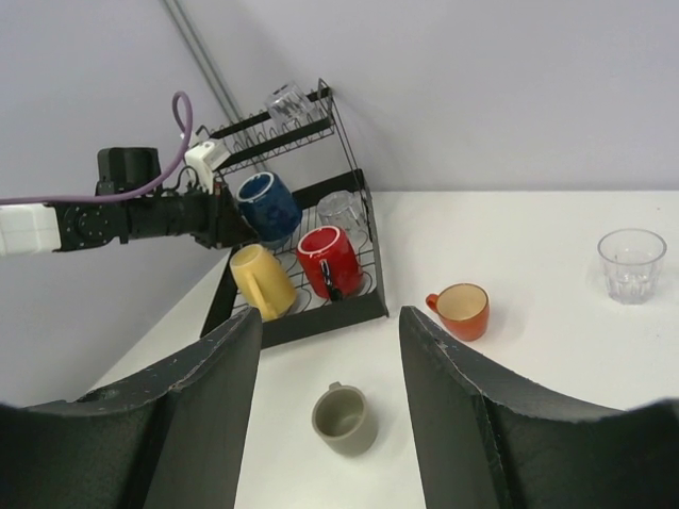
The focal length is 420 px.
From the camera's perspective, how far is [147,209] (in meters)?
0.537

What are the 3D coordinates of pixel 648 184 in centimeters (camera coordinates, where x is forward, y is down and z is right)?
(62.0, -10.5, 46.5)

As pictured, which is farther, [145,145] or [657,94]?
[145,145]

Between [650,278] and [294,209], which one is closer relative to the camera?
[650,278]

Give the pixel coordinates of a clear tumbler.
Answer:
[343, 210]

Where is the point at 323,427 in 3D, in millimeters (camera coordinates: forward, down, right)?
(470, 196, -19)

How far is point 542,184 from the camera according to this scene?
2.344 feet

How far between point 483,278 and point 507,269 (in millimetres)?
35

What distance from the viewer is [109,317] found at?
0.831m

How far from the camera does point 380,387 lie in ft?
1.735

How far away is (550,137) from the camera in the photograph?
654 millimetres

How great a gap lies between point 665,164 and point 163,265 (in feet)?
3.032

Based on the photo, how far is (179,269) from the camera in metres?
0.940

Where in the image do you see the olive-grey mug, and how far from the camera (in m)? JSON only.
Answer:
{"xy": [344, 417], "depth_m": 0.499}

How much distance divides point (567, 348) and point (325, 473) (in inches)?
12.21

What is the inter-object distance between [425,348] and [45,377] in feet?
2.874

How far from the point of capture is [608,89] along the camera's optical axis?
1.868 feet

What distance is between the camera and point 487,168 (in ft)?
2.462

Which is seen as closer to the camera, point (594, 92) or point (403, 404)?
point (403, 404)
